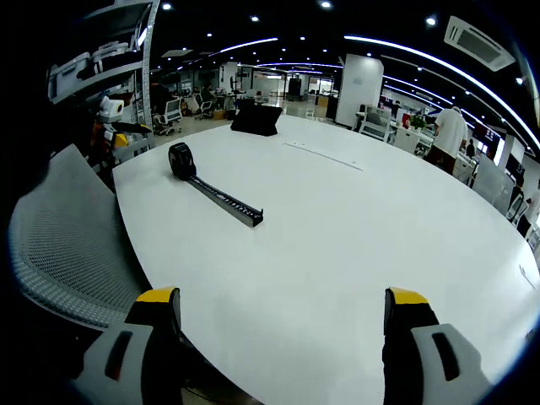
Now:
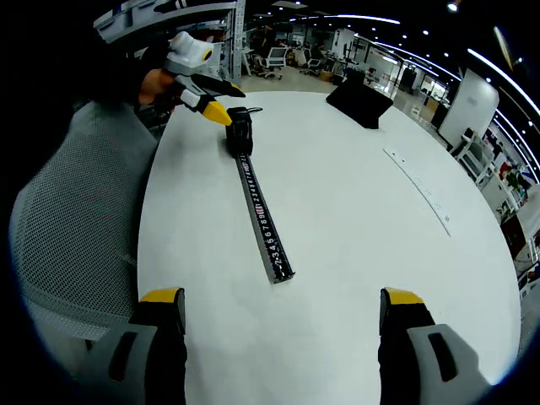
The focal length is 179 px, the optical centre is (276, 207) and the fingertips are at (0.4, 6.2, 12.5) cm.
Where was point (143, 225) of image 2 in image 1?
[133, 242]
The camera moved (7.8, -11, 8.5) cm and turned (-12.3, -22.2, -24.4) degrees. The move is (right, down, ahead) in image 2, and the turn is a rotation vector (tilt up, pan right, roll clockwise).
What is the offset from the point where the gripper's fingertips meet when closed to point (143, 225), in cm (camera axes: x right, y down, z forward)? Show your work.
In image 1: (133, 242)
Lens distortion: large, but it mostly cancels out here
Without the rotation = (133, 242) rotated by (12.3, 22.2, 24.4) degrees = (227, 163)
Disparity in x = 227 - 143 = 84 px
Pixels from centre = 227 - 276 = -49 px
Depth = (focal length · move right - pixels from centre · move ahead) / disparity = (179 · 7.8 - (-49) · 8.5) / 84 = (1396.2 - (-416.5)) / 84 = 1812.7 / 84 = 21.6 cm
Right of the camera ≈ -20.2 cm
Down from the camera ≈ 2.8 cm
Offset = (right, down, depth) - fingertips = (-20.2, 2.8, 21.6) - (0.4, 6.2, 12.5) = (-20.6, -3.4, 9.1) cm
Would closing now pinch that exact spot? no
